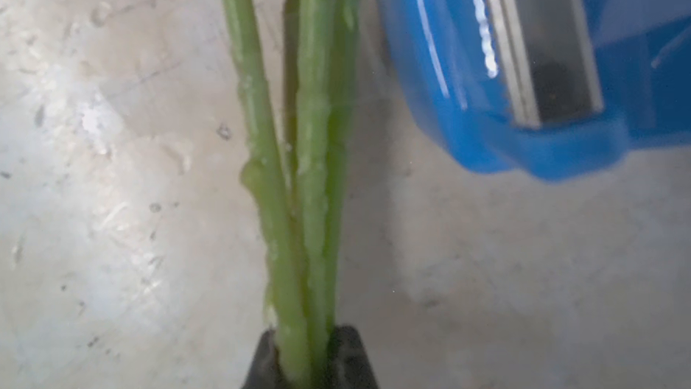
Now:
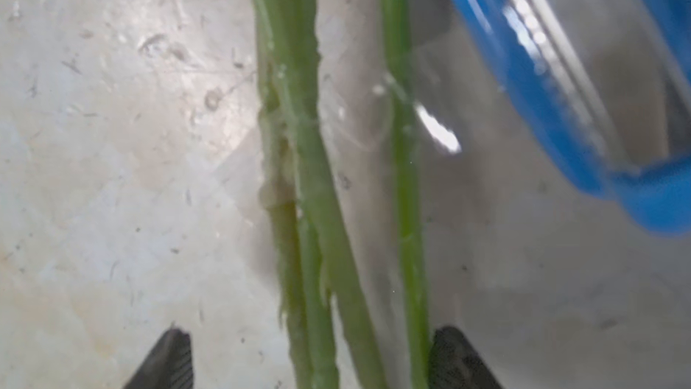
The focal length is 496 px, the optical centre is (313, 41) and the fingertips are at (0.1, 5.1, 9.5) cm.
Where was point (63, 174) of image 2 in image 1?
out of view
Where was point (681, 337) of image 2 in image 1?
[484, 321]
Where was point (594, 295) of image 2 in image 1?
[426, 276]
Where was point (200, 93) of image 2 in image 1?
[88, 4]
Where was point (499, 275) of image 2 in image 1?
[351, 247]
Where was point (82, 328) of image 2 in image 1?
out of view
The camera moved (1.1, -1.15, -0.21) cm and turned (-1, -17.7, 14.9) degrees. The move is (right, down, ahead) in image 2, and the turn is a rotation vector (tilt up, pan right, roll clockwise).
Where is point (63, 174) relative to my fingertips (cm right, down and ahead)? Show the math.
In image 1: out of view, so can't triangulate
Depth: about 12.3 cm
Right of the camera: about -6.2 cm
Down from the camera: about 3.1 cm
From the fingertips = (right, down, depth) - fingertips = (-6.2, 3.1, 12.3) - (0.1, 5.1, 9.5) = (-6.3, -2.0, 2.8) cm
Between the fingers? no
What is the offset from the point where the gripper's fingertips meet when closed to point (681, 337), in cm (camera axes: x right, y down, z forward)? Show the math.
In image 1: (484, 321)
Lens distortion: small, but non-square pixels can throw off triangulation
Depth: about 8.6 cm
Right of the camera: about 6.4 cm
Down from the camera: about 4.8 cm
From the fingertips = (right, down, depth) - fingertips = (6.4, 4.8, 8.6) - (0.1, 5.1, 9.5) = (6.3, -0.3, -0.9) cm
Between the fingers? no
